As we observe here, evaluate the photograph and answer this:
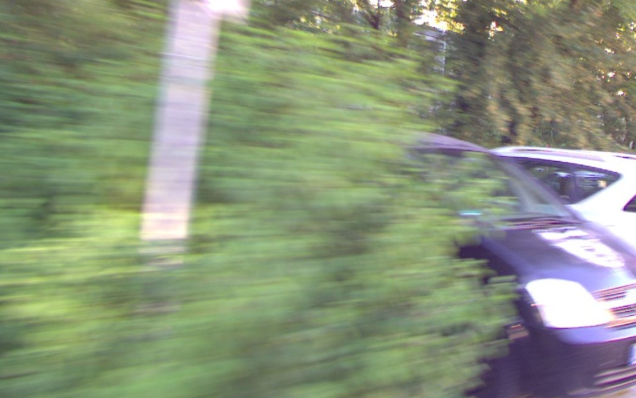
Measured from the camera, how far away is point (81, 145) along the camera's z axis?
8.27 ft

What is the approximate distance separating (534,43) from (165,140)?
770 cm

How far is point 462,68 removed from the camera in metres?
9.01

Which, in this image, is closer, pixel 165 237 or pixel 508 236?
pixel 165 237

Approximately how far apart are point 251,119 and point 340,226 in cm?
63

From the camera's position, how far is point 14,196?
118 inches

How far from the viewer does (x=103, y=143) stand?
2.49m

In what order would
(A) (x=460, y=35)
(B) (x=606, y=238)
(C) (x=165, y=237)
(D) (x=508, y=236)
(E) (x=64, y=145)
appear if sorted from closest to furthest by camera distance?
(E) (x=64, y=145) < (C) (x=165, y=237) < (D) (x=508, y=236) < (B) (x=606, y=238) < (A) (x=460, y=35)

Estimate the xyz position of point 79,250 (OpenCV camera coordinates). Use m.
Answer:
(-1.05, 0.22, 2.98)

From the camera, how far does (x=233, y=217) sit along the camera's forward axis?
2.32 m

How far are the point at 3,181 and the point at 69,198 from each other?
17.4 inches

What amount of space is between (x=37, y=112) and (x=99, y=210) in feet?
3.20

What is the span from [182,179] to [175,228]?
178 millimetres

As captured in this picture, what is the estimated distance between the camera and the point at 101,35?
5.14 metres

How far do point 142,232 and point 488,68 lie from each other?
6.73 meters

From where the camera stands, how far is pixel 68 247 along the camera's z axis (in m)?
2.86

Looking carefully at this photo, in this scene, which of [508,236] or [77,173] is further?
[508,236]

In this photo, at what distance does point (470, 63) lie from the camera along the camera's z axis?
9144mm

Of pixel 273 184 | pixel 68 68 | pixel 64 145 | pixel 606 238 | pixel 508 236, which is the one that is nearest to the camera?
pixel 273 184

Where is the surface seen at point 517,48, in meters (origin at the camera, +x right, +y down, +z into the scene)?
(3.00, -2.18, 9.35)

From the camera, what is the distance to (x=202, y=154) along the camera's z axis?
263 centimetres

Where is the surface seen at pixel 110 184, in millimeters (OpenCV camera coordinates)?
(-811, -58, 2613)

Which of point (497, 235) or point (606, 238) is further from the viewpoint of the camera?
point (606, 238)
